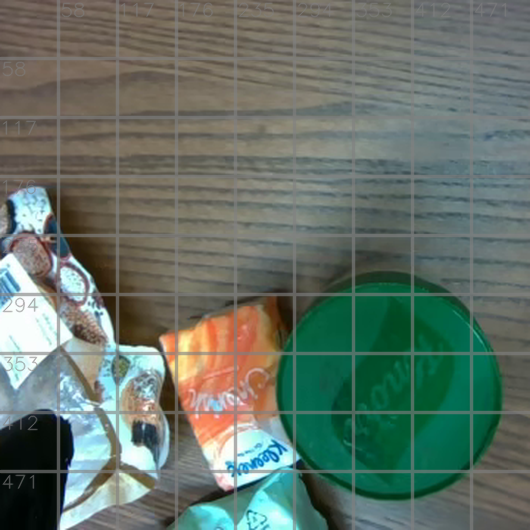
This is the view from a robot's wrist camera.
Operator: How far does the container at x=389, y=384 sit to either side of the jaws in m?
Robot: 0.021m to the right
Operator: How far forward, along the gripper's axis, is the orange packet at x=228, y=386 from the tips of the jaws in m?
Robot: 0.088m
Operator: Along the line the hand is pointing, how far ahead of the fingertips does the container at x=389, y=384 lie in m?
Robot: 0.038m
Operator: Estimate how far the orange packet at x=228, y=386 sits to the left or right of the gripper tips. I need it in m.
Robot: 0.037m to the left
